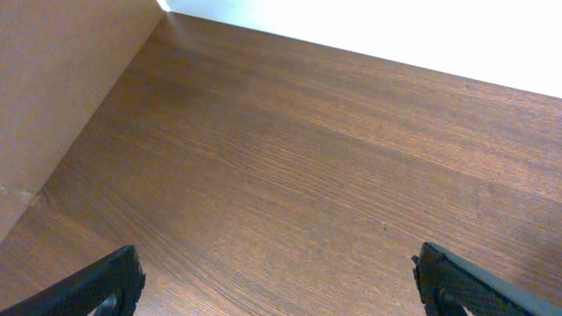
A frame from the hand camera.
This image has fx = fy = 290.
Query: camera to point (198,180) distance pls
[A] 99.0 cm
[B] 65.1 cm
[C] 42.7 cm
[D] 28.1 cm
Result: C
Query: camera to point (378,60) distance pls
[A] 45.4 cm
[B] 97.8 cm
[C] 21.1 cm
[D] 9.8 cm
Result: A
Query: camera to point (208,271) distance pls
[A] 75.5 cm
[B] 152.4 cm
[C] 37.4 cm
Result: C
